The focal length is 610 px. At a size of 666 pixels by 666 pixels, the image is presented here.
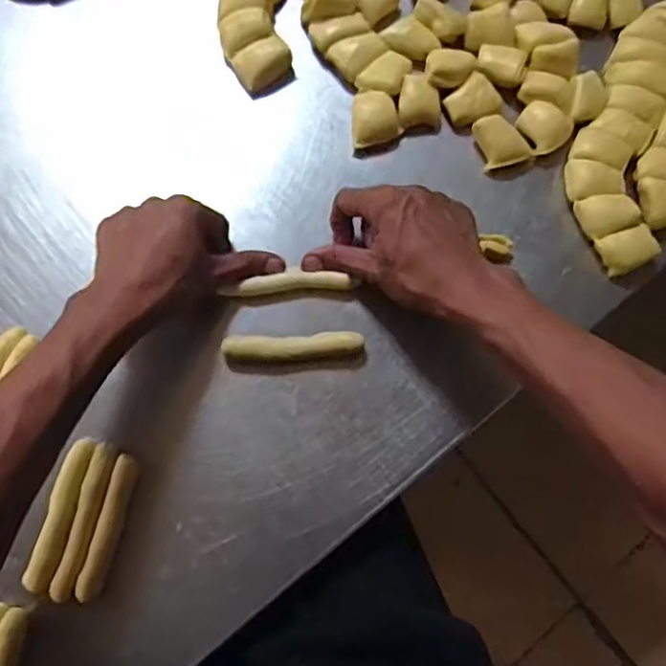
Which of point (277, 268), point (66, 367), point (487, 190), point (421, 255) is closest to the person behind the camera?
point (66, 367)

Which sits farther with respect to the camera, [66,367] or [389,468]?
[389,468]

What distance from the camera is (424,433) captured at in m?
0.458

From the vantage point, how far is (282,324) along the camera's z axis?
1.585 ft

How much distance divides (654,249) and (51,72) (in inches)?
21.05

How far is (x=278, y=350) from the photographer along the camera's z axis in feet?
1.521

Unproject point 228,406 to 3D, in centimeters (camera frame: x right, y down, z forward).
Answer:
(-7.8, 5.4, 45.6)

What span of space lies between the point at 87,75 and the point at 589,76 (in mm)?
447

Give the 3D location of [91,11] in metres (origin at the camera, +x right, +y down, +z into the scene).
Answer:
(-0.223, -0.296, 0.567)

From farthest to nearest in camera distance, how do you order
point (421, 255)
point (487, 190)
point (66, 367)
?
point (487, 190) > point (421, 255) > point (66, 367)

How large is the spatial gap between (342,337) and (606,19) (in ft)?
1.339

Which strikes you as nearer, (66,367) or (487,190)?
(66,367)

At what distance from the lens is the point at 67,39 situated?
55.5 cm

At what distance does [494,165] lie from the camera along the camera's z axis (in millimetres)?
528

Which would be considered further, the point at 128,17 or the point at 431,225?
the point at 128,17

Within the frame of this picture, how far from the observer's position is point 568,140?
1.740ft

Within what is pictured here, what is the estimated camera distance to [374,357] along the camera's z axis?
477 millimetres

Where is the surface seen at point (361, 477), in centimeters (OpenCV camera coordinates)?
(2.1, 10.5, 44.8)

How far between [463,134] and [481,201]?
0.063 metres

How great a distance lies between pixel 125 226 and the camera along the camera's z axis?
1.429 feet

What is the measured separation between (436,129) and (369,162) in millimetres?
67

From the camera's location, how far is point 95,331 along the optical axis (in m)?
0.371

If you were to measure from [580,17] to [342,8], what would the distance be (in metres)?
0.228
